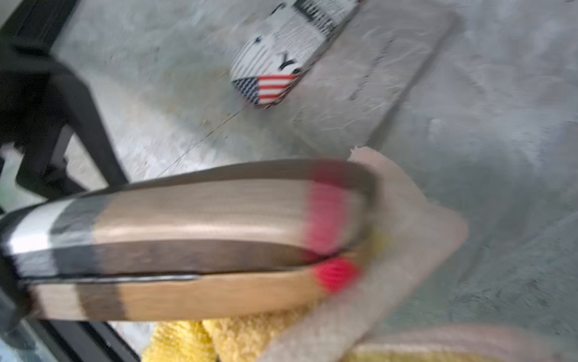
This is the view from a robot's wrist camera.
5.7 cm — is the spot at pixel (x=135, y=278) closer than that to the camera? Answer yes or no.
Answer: no
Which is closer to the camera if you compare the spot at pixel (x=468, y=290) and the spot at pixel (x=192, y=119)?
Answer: It's the spot at pixel (x=468, y=290).
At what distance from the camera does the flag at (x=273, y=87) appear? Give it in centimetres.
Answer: Estimated at 29.4 cm.
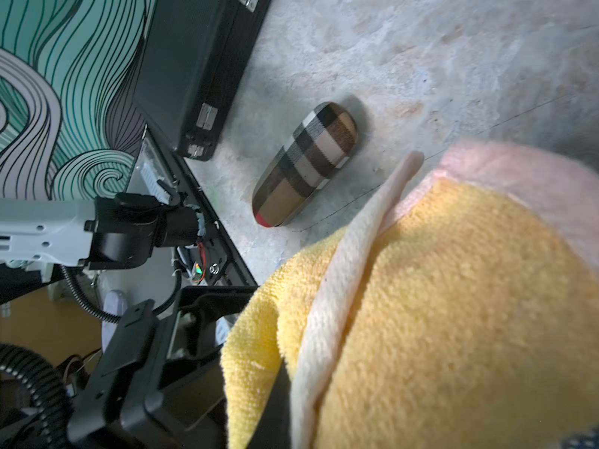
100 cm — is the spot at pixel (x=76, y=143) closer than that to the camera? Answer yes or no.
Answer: yes
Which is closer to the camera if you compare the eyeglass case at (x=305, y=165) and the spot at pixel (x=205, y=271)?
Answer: It's the eyeglass case at (x=305, y=165).
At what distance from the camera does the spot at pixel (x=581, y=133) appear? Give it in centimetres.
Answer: Estimated at 16.5 cm.
